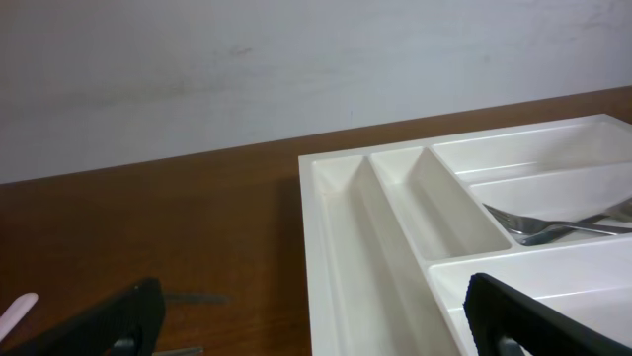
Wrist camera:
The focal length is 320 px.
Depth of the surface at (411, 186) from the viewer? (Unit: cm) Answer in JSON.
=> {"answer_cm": 42.8}
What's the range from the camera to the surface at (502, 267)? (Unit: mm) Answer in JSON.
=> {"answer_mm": 255}
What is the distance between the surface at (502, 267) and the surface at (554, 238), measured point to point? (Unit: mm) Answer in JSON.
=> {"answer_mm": 114}
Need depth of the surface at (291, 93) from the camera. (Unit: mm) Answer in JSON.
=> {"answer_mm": 577}
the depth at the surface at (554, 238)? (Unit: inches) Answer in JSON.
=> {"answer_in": 12.7}
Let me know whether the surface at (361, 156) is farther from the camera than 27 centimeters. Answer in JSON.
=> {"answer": true}
